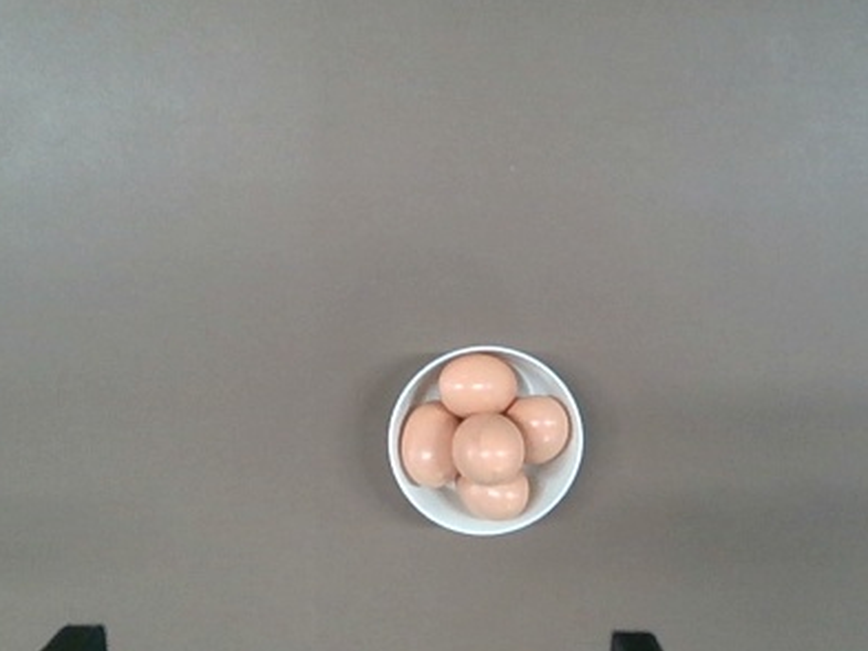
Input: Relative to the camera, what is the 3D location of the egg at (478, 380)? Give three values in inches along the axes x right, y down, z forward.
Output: (1.3, 1.0, 20.3)
